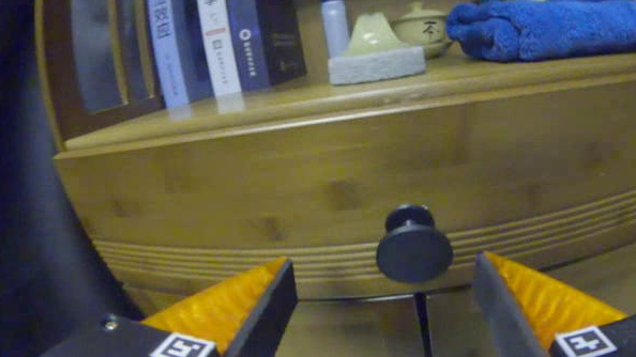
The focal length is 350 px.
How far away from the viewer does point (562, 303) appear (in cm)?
8.9

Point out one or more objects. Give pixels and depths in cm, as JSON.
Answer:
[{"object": "round dark knob", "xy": [413, 245], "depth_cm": 14.9}, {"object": "folded blue towel", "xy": [559, 26], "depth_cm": 18.0}, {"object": "small bottle", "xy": [333, 15], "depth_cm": 38.6}, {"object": "countertop", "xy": [293, 101], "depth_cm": 19.9}, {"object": "lidded pot", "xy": [422, 26], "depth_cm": 36.0}, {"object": "sponge", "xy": [377, 62], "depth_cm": 22.3}]

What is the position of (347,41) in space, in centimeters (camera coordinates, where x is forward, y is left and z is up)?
(40.2, -3.2, 19.4)

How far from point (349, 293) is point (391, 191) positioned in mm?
91

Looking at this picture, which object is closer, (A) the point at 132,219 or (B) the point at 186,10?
(A) the point at 132,219

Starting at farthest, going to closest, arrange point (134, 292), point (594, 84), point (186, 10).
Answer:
1. point (186, 10)
2. point (134, 292)
3. point (594, 84)

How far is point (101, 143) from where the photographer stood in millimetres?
220

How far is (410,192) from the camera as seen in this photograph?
186mm

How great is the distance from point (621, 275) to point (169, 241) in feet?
1.122

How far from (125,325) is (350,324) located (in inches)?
7.35

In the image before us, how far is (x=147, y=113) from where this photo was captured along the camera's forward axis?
1.154 feet

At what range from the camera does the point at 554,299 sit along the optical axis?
0.092 meters

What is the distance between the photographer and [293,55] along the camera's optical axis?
0.457 meters

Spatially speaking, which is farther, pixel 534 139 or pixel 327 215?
pixel 327 215

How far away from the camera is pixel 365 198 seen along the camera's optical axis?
19.2 centimetres

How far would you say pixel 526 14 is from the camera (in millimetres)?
187

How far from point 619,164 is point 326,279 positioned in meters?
0.206

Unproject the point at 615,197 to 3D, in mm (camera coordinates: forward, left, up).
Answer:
(167, -187, -23)
